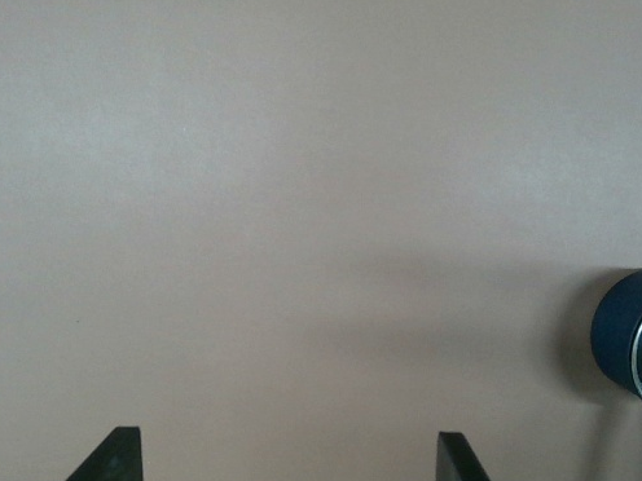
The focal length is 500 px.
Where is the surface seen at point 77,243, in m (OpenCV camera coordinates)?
(-0.284, 0.004, 0.582)

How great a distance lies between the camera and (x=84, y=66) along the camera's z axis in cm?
56.7

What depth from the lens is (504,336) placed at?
2.027ft

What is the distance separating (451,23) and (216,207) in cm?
34.2

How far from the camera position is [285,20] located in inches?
22.66

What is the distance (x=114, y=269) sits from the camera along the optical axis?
1.923 ft

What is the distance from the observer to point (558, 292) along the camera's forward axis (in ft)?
2.025

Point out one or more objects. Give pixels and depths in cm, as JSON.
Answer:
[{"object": "pot", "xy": [618, 332], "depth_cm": 56.6}]

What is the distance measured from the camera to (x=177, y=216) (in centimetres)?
58.6

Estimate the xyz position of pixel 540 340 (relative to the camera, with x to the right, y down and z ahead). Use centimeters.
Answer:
(27.5, 12.6, 62.1)

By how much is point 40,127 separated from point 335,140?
0.334 meters

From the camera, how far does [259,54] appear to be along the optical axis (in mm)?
577

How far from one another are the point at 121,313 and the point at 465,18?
52.7 centimetres

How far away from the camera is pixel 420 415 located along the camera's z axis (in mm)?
620

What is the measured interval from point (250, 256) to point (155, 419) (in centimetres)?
23.4
